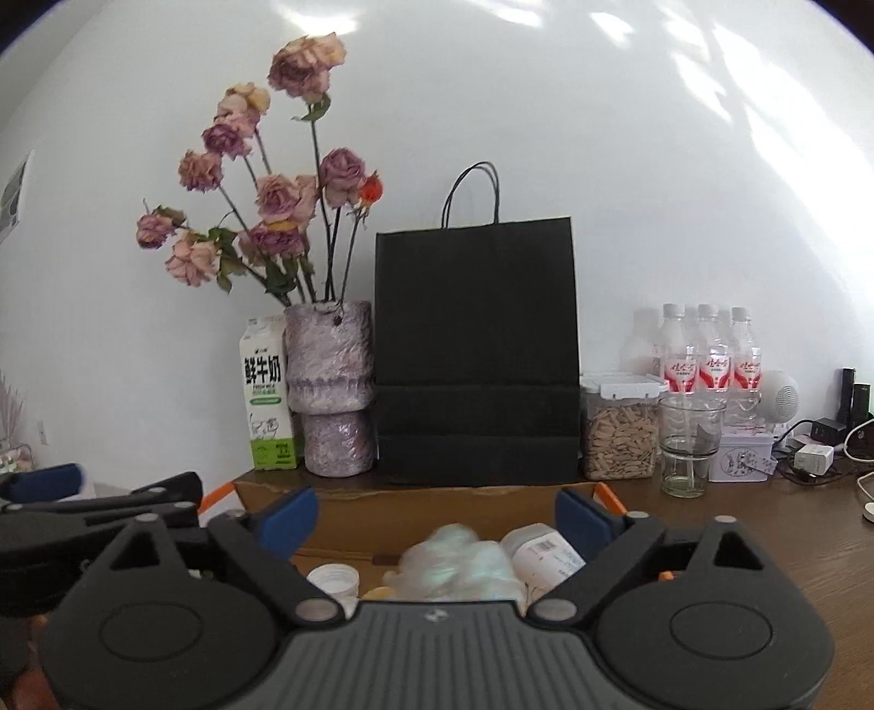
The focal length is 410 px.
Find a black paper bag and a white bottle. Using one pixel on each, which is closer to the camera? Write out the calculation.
Black paper bag: at (476, 355), depth ≈ 49.2 cm
White bottle: at (541, 549), depth ≈ 22.8 cm
Comparison: 22.8 < 49.2
Closer to the camera: white bottle
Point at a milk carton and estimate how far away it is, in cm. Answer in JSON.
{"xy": [268, 396], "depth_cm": 57.3}
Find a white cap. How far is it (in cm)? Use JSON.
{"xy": [334, 579], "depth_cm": 28.3}
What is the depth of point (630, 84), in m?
0.47
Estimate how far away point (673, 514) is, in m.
0.37
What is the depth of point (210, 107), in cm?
60.8
